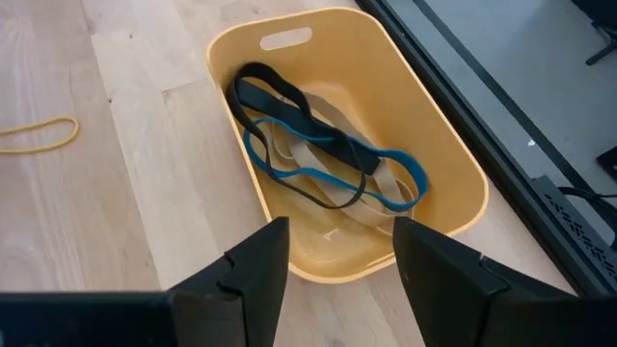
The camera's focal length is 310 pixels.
[request] Is 11 inches more than the distance from the fingertips to the yellow bin at pixel [439, 136]? Reply YES or NO.
[reply] YES
